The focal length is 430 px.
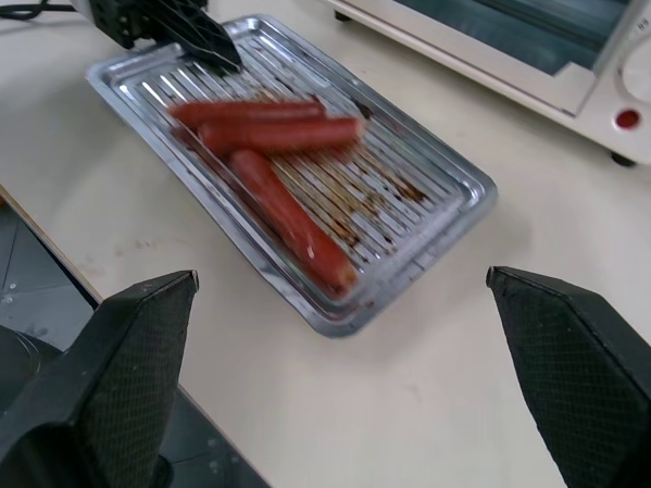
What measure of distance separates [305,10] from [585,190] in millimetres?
314

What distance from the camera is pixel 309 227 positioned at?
0.721 ft

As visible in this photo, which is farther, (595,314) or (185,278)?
(185,278)

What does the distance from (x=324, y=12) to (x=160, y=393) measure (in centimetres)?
43.5

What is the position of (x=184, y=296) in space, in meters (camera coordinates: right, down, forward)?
(-0.031, 0.011, 0.094)

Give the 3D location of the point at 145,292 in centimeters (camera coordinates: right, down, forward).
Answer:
(-3.3, 0.9, 7.9)

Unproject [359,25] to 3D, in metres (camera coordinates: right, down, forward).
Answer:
(0.032, -0.210, 0.411)

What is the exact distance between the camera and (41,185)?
279mm

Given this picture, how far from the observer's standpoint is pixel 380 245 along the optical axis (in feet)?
0.774

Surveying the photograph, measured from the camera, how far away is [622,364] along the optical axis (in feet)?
0.200

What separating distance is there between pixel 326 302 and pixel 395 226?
0.064 m

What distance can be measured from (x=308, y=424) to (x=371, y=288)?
2.80 inches

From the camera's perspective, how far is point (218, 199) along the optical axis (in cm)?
23.4

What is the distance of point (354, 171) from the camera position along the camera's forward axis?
267 mm

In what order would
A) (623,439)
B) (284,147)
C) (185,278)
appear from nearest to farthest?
(623,439), (185,278), (284,147)

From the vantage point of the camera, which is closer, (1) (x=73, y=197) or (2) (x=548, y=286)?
(2) (x=548, y=286)

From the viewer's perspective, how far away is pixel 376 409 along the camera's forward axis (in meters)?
0.192

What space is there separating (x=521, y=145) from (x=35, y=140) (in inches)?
13.67

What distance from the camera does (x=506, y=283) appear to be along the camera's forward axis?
0.096 m

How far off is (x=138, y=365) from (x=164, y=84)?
254mm

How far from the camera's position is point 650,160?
10.90 inches

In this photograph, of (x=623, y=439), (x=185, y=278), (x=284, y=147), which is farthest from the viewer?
(x=284, y=147)

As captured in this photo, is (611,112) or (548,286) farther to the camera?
(611,112)
